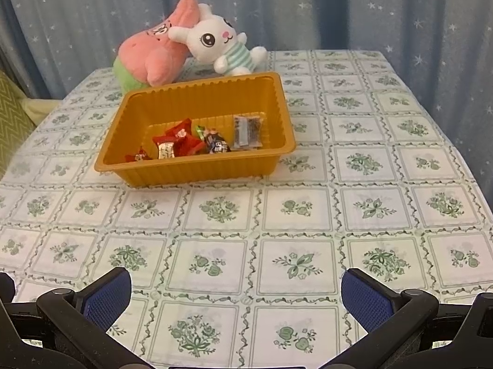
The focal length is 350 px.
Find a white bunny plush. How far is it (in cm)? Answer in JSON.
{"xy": [212, 41], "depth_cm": 64.9}
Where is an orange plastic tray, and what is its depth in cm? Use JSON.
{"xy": [210, 102], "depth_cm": 59.8}
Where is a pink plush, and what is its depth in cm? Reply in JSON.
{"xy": [150, 60], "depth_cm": 63.4}
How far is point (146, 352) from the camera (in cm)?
31.8
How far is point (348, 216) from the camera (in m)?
0.421
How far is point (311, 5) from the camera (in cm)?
74.6
